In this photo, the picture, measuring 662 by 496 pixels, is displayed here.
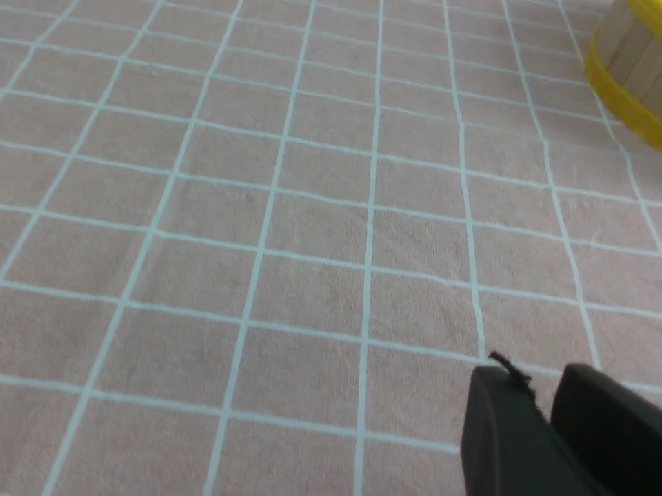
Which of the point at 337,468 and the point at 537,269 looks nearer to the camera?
the point at 337,468

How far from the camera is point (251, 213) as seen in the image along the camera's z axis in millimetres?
284

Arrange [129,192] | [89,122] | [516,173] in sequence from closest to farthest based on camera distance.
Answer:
[129,192]
[89,122]
[516,173]

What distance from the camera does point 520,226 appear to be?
310 mm

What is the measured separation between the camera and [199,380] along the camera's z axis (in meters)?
0.220

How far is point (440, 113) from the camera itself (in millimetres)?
368

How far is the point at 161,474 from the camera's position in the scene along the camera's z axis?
195 mm

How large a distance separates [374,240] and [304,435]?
0.103m

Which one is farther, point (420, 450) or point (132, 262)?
point (132, 262)

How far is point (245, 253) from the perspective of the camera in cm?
26.7

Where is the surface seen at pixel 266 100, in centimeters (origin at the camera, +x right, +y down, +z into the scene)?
(-3.6, -8.2, 34.7)

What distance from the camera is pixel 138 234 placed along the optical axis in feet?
0.863

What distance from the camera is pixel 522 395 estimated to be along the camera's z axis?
10.4 centimetres

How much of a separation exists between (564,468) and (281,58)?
13.10 inches

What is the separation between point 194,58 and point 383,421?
243 millimetres

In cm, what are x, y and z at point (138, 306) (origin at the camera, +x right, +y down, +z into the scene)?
(-7.5, 2.3, 23.7)

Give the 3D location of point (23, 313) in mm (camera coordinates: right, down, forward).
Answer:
(-114, 24, 226)

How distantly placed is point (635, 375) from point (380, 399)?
10.8 centimetres

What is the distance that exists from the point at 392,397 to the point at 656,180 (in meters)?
0.220

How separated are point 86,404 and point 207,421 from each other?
0.135 ft

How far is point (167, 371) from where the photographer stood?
0.724 ft

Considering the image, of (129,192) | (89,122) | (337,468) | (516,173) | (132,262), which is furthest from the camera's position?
(516,173)

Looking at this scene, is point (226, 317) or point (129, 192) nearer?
point (226, 317)
